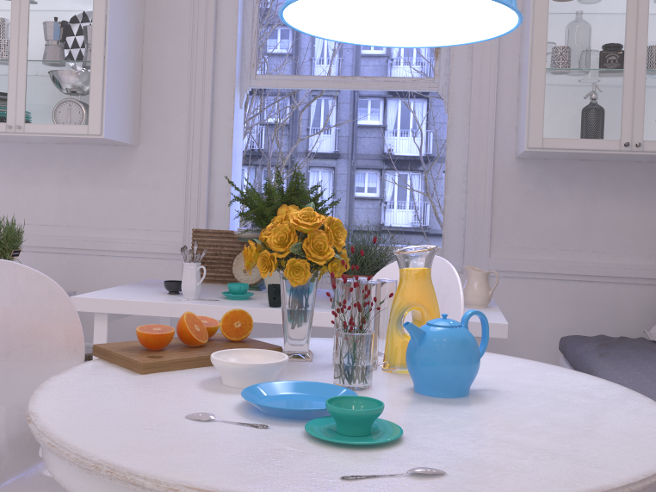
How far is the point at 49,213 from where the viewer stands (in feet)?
12.5

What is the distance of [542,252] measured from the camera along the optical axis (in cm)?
344

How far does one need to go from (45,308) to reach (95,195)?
229cm

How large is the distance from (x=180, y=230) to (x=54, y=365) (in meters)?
2.14

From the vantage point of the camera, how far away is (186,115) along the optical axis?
12.0ft

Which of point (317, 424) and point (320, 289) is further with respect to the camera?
point (320, 289)

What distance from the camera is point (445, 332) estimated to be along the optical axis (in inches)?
55.2

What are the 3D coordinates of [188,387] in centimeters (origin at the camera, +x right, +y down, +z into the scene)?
(-25, 26, 140)

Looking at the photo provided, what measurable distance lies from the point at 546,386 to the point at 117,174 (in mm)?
2719

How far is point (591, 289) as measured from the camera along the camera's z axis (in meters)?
3.42

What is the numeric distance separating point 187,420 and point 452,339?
50cm

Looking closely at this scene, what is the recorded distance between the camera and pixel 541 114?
3.04 m

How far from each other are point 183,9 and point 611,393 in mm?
2873

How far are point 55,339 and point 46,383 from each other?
0.69 ft

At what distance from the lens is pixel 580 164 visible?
340 centimetres

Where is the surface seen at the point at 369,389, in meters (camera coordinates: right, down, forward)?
(0.08, 0.27, 1.44)

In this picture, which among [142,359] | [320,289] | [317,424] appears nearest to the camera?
[317,424]

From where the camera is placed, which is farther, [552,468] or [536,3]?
[536,3]

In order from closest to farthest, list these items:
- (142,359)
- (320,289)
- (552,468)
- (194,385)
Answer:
(552,468)
(194,385)
(142,359)
(320,289)

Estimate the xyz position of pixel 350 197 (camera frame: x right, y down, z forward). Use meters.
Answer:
(0.21, -0.44, 6.93)

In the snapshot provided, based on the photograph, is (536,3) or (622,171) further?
(622,171)

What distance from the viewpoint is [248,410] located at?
1262mm

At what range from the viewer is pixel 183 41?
3.66 metres
